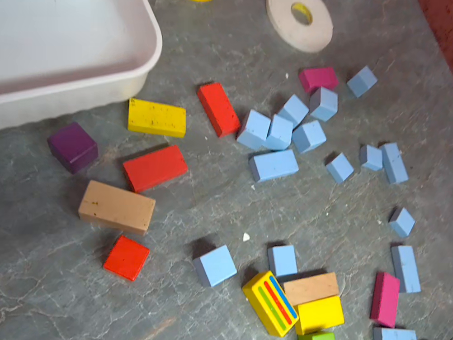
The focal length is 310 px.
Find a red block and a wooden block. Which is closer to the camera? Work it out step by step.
Red block: pixel (211, 93), depth ~ 37.4 cm
Wooden block: pixel (111, 206), depth ~ 27.5 cm
Compare the depths: 27.5 < 37.4
Closer: wooden block
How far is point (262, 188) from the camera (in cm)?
38.4
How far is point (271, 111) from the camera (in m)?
0.425
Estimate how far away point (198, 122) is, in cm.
37.0
